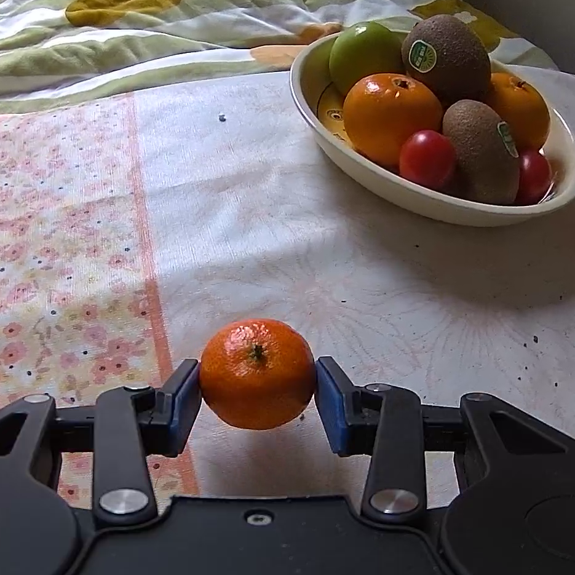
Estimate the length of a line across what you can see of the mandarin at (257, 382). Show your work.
Physical span ≈ 3.6 cm
Edges: (257, 318), (257, 430)
Apparent span = 430 − 318 = 112 px
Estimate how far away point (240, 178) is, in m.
0.26
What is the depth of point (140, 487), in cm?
6.6
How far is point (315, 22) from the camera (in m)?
0.74
